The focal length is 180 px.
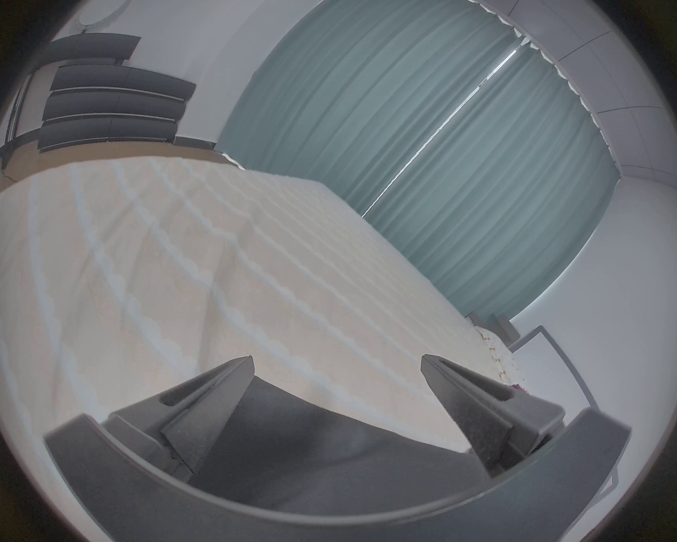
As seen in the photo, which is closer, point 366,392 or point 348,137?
point 366,392

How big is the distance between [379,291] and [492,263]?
136.2 centimetres

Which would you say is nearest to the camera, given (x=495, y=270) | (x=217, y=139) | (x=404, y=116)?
(x=404, y=116)

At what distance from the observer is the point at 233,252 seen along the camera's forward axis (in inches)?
9.12

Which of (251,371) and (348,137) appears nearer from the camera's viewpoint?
(251,371)

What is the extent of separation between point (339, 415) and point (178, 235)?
0.28 metres

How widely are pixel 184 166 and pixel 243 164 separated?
1.58 meters

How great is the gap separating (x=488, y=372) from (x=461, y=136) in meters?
1.46

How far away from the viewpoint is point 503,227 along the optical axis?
3.510ft

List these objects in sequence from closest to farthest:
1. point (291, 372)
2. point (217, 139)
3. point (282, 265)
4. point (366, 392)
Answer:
point (291, 372)
point (366, 392)
point (282, 265)
point (217, 139)

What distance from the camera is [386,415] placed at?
19.6cm

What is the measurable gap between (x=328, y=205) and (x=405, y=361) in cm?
66.2

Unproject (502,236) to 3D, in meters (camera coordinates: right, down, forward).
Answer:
(1.265, -0.267, 1.096)

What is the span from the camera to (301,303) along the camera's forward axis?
0.25 meters

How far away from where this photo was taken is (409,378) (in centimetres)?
28.0

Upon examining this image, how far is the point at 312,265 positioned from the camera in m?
0.34

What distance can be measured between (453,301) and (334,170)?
56.98 inches

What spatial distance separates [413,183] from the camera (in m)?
1.17

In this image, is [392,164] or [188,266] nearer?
[188,266]

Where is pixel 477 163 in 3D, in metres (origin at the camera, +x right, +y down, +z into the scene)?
(0.986, -0.754, 0.975)

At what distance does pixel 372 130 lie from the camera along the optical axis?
1.11 m

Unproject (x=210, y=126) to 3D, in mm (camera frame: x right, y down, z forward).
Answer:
(-1270, -1442, 1289)

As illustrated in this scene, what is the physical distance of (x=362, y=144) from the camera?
116.3 cm
